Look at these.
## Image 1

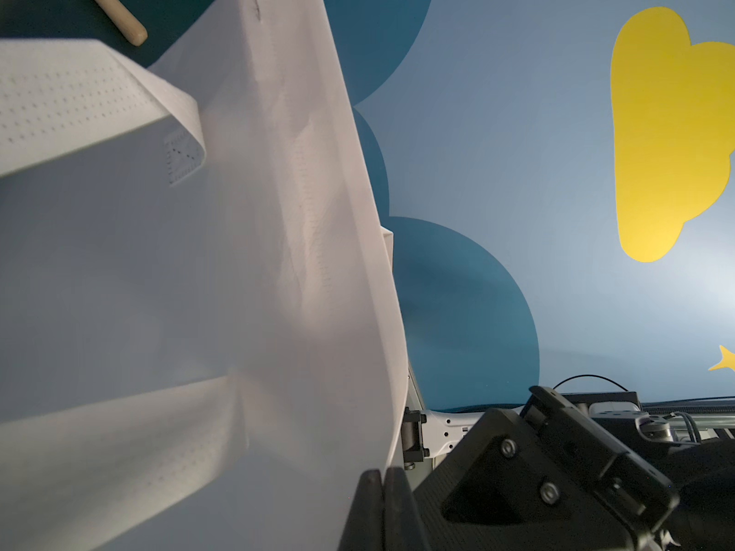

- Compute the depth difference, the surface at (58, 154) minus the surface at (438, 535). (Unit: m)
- 0.035 m.
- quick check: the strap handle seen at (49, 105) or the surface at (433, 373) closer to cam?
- The strap handle seen at (49, 105).
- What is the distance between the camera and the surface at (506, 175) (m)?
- 0.555 m.
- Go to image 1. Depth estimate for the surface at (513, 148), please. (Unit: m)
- 0.537 m.
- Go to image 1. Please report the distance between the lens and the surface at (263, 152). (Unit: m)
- 0.129 m.
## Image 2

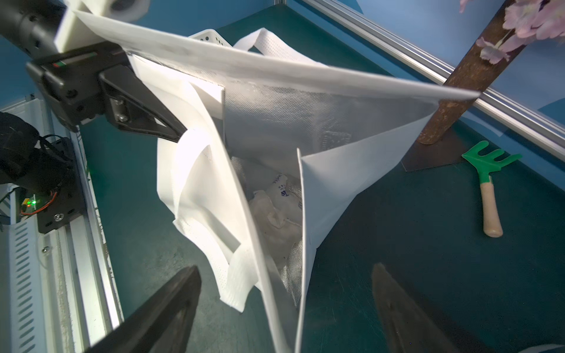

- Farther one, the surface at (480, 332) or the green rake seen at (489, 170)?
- The green rake seen at (489, 170).
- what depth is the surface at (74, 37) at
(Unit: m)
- 0.155 m.
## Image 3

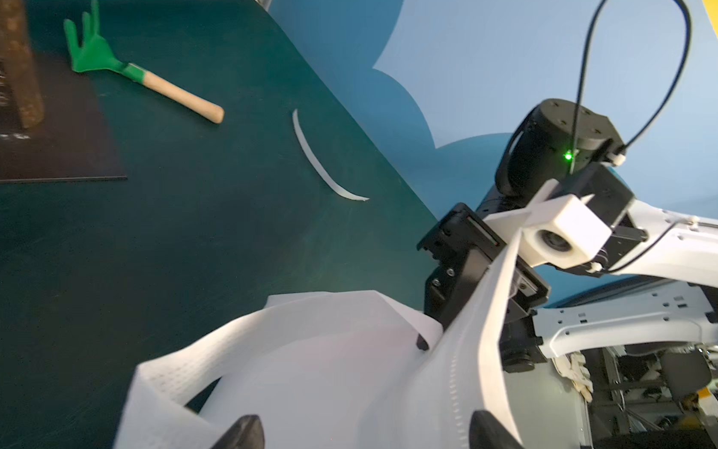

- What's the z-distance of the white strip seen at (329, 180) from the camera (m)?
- 0.496 m.
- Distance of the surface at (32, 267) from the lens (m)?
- 0.240 m.
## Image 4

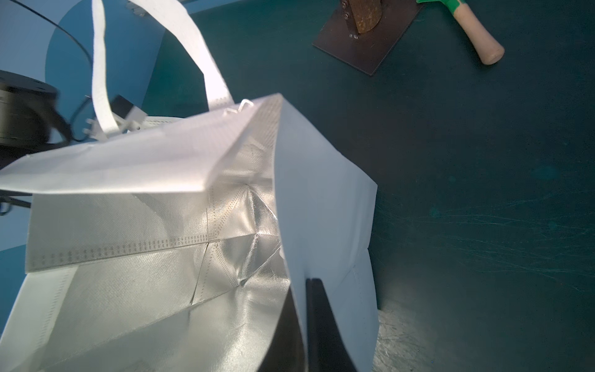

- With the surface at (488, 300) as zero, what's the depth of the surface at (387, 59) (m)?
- 0.103 m.
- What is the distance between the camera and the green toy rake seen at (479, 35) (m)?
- 0.277 m.
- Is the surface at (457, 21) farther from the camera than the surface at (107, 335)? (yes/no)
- Yes.
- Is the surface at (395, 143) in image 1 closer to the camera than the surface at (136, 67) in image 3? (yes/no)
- No.
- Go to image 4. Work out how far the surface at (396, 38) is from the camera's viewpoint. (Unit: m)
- 0.337 m.
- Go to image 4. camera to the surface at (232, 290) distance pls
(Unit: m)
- 0.326 m.
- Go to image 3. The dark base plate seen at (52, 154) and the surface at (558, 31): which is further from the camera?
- The surface at (558, 31).
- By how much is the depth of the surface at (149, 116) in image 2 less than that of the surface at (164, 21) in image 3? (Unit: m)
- 0.243 m.
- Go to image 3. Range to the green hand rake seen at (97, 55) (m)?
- 0.344 m.
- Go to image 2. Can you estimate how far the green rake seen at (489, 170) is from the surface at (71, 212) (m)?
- 0.799 m.
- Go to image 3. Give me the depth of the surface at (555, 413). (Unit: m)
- 0.650 m.
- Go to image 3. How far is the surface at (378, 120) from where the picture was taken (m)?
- 0.675 m.
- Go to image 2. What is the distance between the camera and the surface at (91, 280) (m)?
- 0.319 m.
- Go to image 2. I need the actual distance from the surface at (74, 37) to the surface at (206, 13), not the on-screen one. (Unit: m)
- 0.603 m.
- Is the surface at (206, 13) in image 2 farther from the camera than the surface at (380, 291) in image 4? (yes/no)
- Yes.
